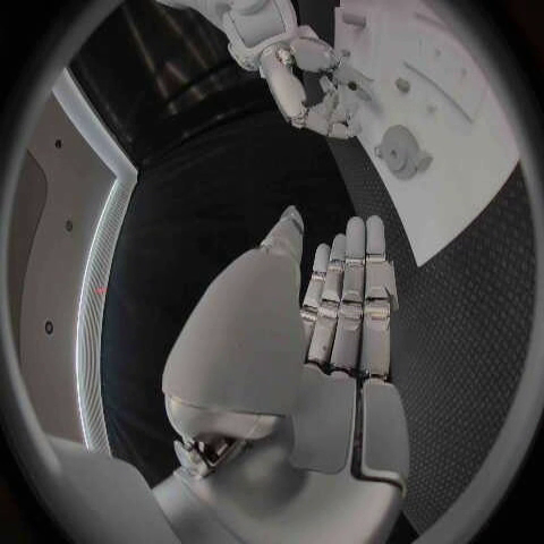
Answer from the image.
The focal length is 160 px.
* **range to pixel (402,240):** 19.0 cm
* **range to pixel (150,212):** 104.3 cm
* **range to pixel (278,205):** 75.0 cm
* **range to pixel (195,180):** 102.7 cm
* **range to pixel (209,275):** 71.1 cm
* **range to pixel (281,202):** 75.1 cm
